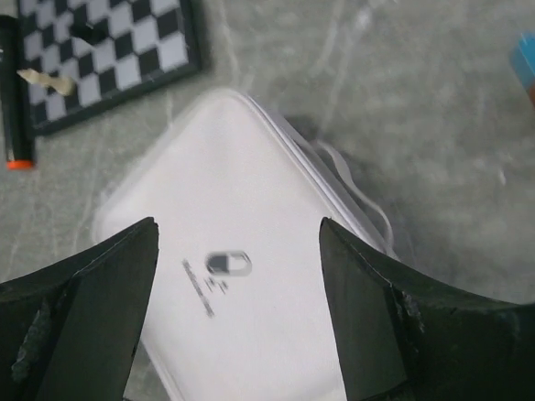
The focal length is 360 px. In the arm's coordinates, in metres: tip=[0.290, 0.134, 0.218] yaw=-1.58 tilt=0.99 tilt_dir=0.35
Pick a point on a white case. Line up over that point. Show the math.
White case: at (238, 197)
Going straight down, the gripper lands at: (325, 211)
Offset right in the picture ~ -0.070 m
Offset up in the picture ~ 0.009 m
Picture right, in the arm's axes = (cos(yaw), sin(yaw)) = (cos(-1.58), sin(-1.58)) = (-0.009, -1.000)
Picture up, in the arm's axes = (-sin(yaw), cos(yaw)) = (1.000, -0.009)
Move = offset right * picture right + offset up * picture up = -0.070 * (-0.009, -1.000) + 0.009 * (1.000, -0.009) = (0.010, 0.070) m
Goal = tip + move = (0.290, 0.134) + (0.010, 0.070) = (0.300, 0.204) m
Length of the move = sqrt(0.010**2 + 0.070**2) = 0.071 m
Lined up before moving (within 0.02 m)? 0.071 >= 0.02, so no
